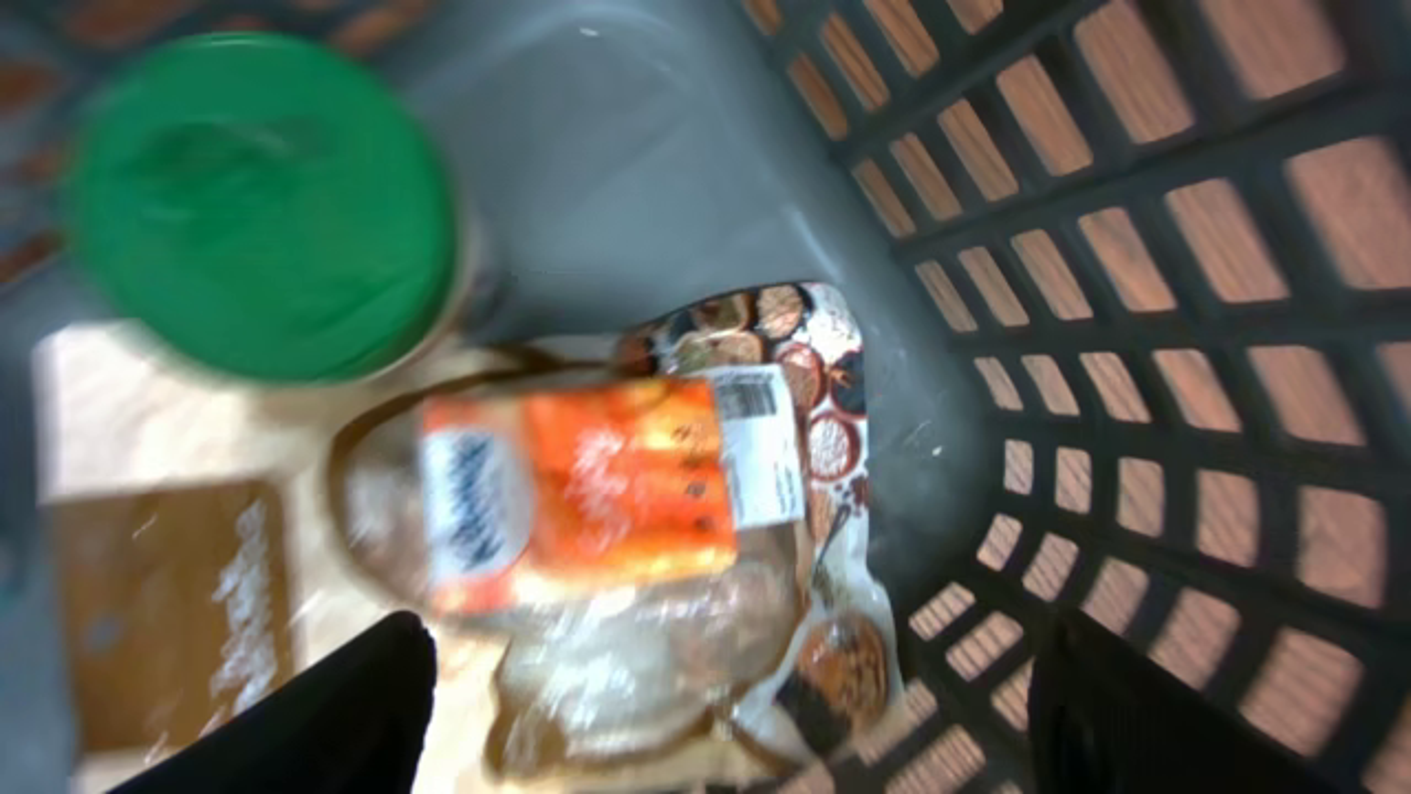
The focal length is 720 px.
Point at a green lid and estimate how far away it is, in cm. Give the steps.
Location: (256, 197)
Edge pixels: (174, 346), (363, 72)
Size in pixels = √((363 - 174)² + (346 - 72)²) = 333 px
Real size ≈ 6.2 cm
Depth = focal length × real size / size in pixels = 720 × 6.2 / 333 = 13.4 cm
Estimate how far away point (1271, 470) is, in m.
0.15
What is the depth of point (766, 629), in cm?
20.6
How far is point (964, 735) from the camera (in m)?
0.19
